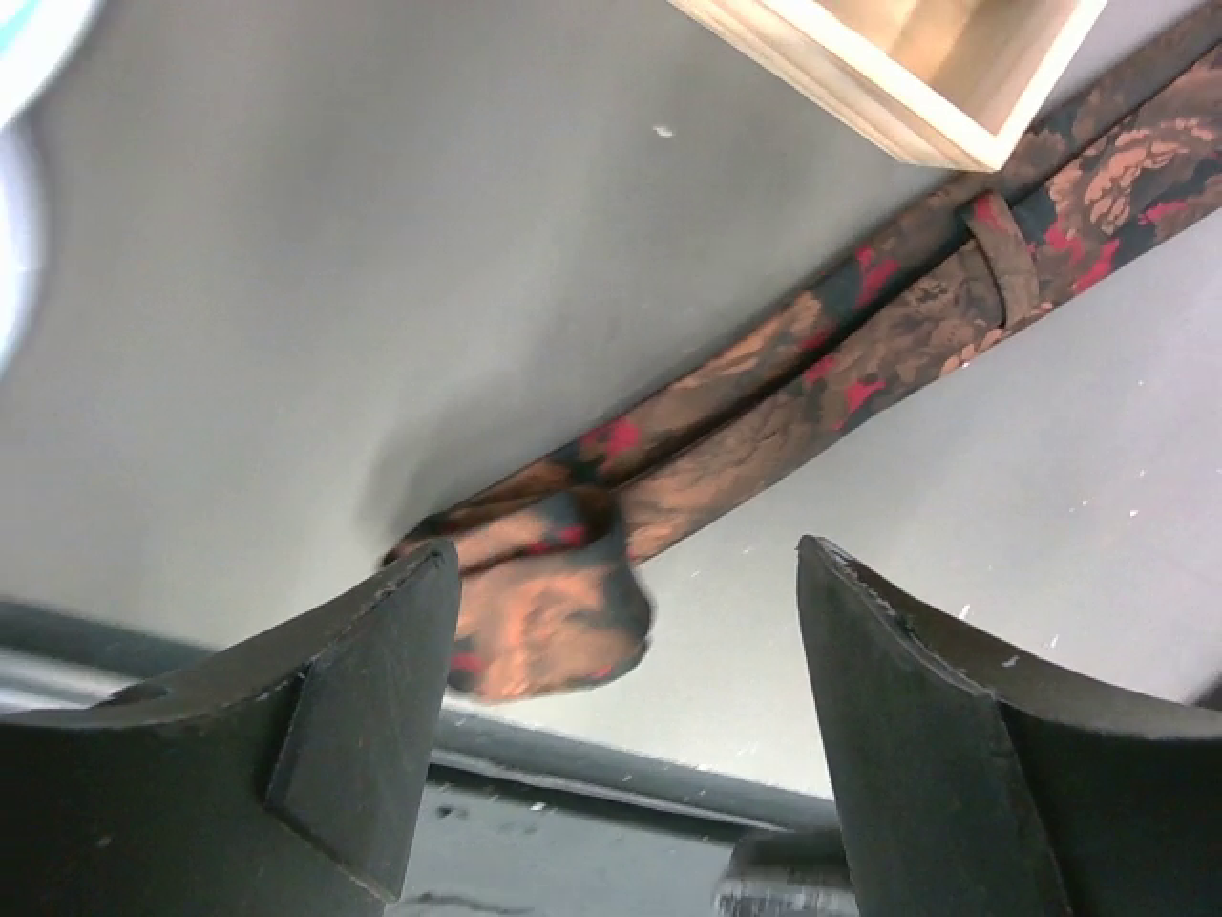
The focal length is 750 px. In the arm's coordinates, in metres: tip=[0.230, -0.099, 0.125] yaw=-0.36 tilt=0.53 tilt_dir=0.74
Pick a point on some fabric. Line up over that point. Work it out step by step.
Fabric: at (1117, 170)
Where the gripper would land: (541, 386)
Error right in the image ≈ 0.206 m
Error up in the image ≈ 0.066 m
Image right, in the arm's axes = (cos(yaw), sin(yaw)) = (cos(-0.36), sin(-0.36)) = (0.936, -0.352)
Image up, in the arm's axes = (-sin(yaw), cos(yaw)) = (0.352, 0.936)
Move = error right × image right + error up × image up = 0.206 × (0.936, -0.352) + 0.066 × (0.352, 0.936) = (0.216, -0.011) m
Target = tip + move = (0.230, -0.099) + (0.216, -0.011) = (0.446, -0.110) m
Length of the move = √(0.216² + (-0.011)²) = 0.216 m
Lined up to begin with (within 0.02 m)? 0.216 ≥ 0.02, so no
